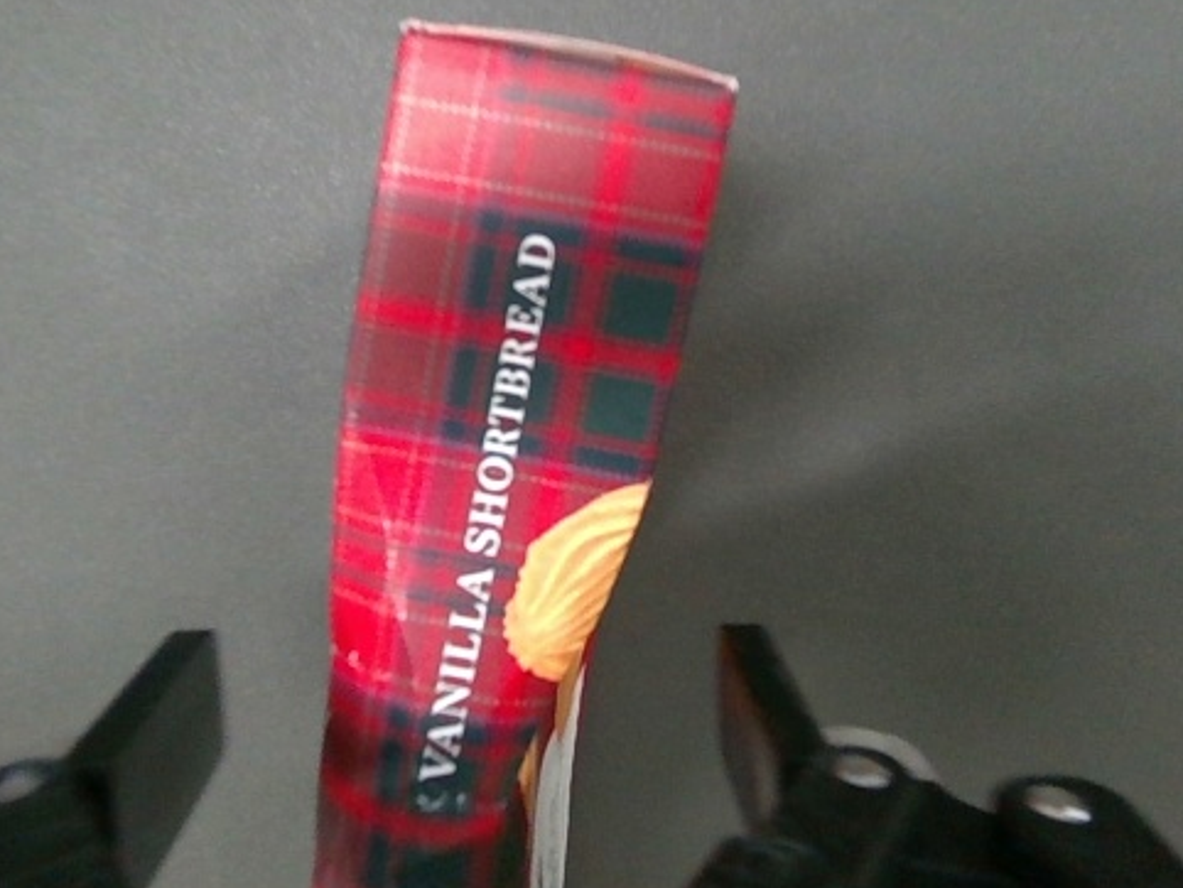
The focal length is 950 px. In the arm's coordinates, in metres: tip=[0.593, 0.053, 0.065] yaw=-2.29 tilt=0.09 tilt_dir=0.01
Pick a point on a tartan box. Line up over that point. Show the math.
Tartan box: pixel (521, 472)
Going straight down, the gripper lands at: (461, 641)
Offset right in the image ≈ 0.012 m
Offset up in the image ≈ 0.039 m
Image right, in the arm's axes = (cos(yaw), sin(yaw)) = (cos(-2.29), sin(-2.29)) = (-0.659, -0.752)
Image up, in the arm's axes = (-sin(yaw), cos(yaw)) = (0.752, -0.659)
Move = offset right × image right + offset up × image up = 0.012 × (-0.659, -0.752) + 0.039 × (0.752, -0.659) = (0.021, -0.035) m
Goal = tip + move = (0.593, 0.053) + (0.021, -0.035) = (0.614, 0.018) m
Distance to move = √(0.021² + (-0.035)²) = 0.041 m
Lined up to begin with (within 0.02 m)? 0.041 ≥ 0.02, so no
